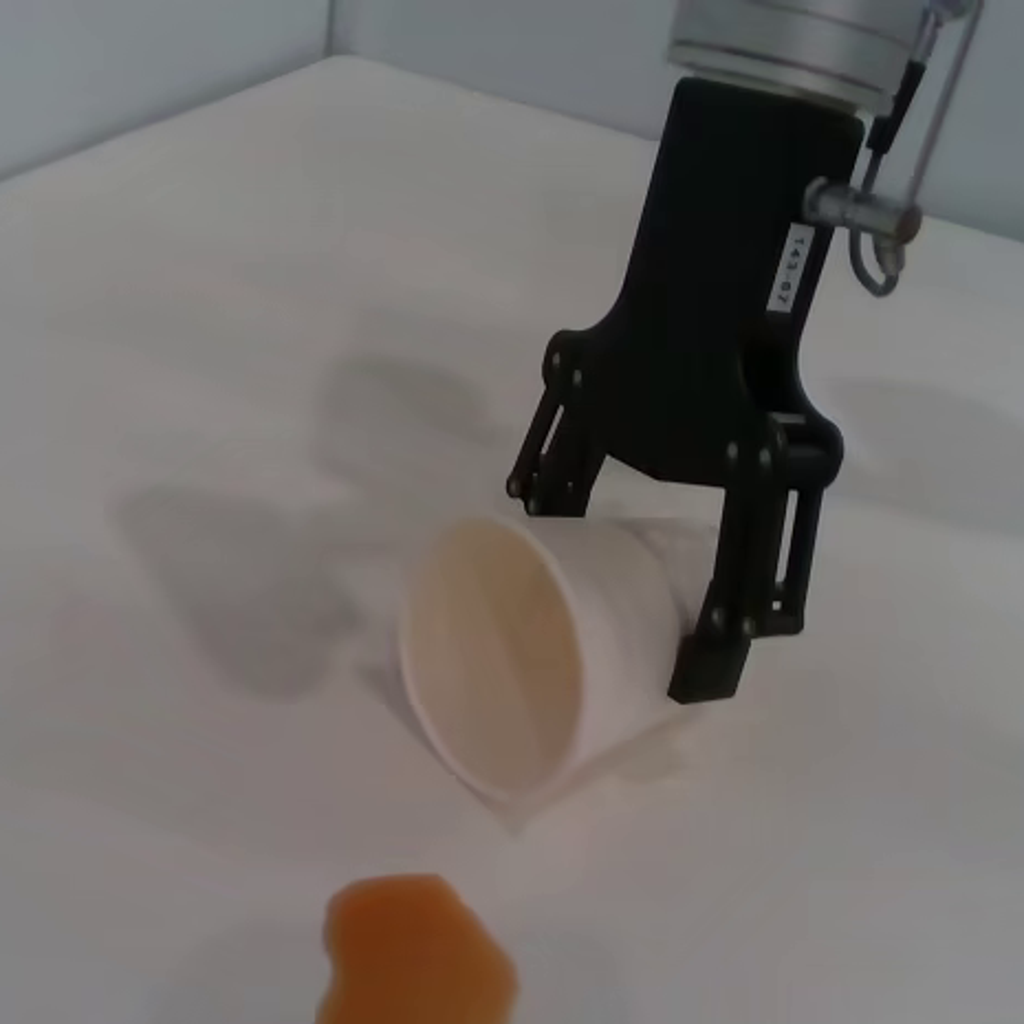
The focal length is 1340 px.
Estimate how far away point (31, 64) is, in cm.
61.7
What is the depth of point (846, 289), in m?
0.711
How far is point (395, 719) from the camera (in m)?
0.373
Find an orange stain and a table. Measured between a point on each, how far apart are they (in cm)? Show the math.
Orange stain: pixel (410, 970), depth ≈ 30.5 cm
Table: pixel (86, 730), depth ≈ 34.9 cm
Difference in the image plane ≈ 9.9 cm
Depth difference = 34.9 - 30.5 = 4.4 cm
Straight-line distance = sqrt(difference in the image plane^2 + depth difference^2) = sqrt(9.9^2 + 4.4^2) = 10.8 cm
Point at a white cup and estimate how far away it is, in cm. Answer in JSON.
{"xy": [529, 661], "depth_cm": 35.8}
